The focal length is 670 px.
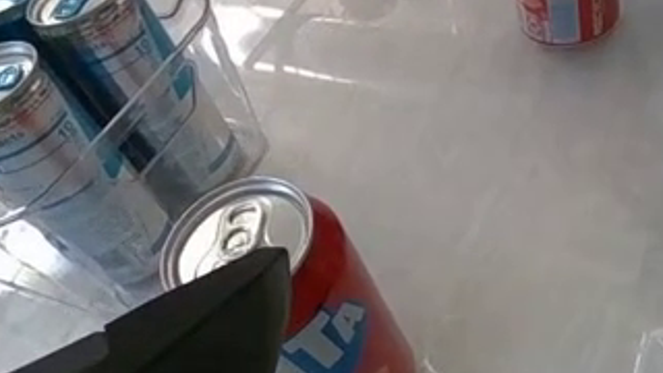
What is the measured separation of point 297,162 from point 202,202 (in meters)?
0.184

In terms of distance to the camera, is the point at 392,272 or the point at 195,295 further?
the point at 392,272

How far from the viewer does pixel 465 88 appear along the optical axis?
0.432 meters

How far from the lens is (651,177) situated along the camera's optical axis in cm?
34.2

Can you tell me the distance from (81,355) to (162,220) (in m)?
0.327

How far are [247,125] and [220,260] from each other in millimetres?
218

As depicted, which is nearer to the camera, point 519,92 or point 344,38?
point 519,92

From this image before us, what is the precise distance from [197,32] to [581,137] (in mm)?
223

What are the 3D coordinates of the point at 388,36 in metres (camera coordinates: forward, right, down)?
(0.490, 0.042, -0.110)

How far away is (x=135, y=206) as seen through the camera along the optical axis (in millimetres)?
373

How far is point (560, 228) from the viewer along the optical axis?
1.124ft

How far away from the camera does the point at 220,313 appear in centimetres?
8.6

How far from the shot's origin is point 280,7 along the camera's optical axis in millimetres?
558

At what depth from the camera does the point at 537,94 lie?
1.333 feet

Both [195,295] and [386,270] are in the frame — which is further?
[386,270]

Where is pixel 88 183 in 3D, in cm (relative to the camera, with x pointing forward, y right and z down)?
(34.7, -11.4, -0.2)

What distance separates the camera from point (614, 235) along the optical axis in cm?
33.0

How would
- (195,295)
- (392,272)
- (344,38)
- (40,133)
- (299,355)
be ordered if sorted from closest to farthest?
(195,295) → (299,355) → (40,133) → (392,272) → (344,38)

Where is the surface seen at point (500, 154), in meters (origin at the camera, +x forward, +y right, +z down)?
(0.387, 0.100, -0.019)

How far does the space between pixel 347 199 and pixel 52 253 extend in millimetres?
193

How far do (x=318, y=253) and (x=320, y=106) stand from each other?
247mm

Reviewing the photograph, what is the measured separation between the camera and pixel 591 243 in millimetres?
331

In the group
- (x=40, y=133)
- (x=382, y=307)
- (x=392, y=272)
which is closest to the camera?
(x=382, y=307)
